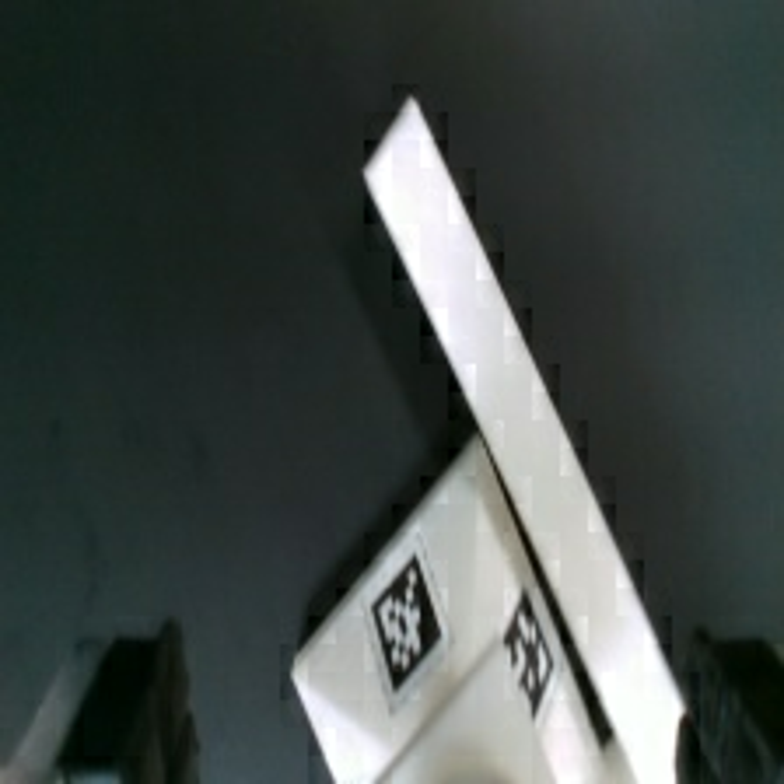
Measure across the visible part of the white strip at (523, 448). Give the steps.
Actual span ≈ 2.0 cm
Edges: (500, 459), (560, 432)
Apparent span = √((560 - 500)² + (459 - 432)²) = 66 px
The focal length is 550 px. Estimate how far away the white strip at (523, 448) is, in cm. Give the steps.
Depth = focal length × actual span / apparent span = 550 × 2.0 / 66 = 16.7 cm
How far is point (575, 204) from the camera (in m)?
0.206
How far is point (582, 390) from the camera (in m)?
0.210
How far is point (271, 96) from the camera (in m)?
0.201
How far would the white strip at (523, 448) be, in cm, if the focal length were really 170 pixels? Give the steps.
Depth = focal length × actual span / apparent span = 170 × 2.0 / 66 = 5.2 cm
